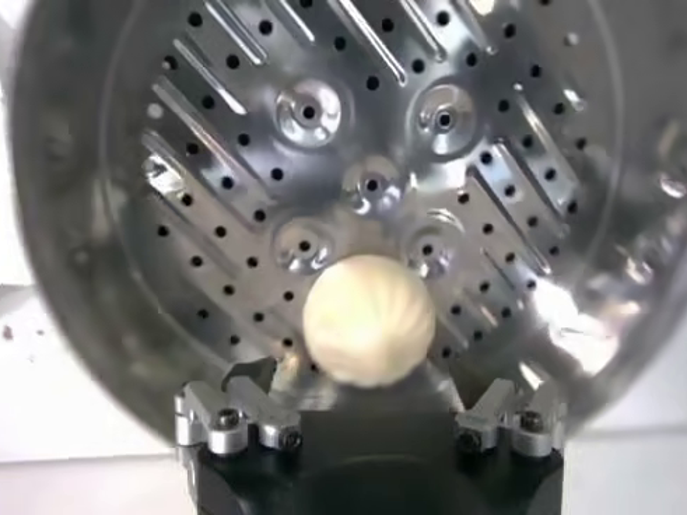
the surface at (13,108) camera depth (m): 0.16
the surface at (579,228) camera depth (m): 0.27
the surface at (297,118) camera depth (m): 0.24
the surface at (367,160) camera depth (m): 0.25
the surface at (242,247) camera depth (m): 0.26
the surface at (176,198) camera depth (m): 0.25
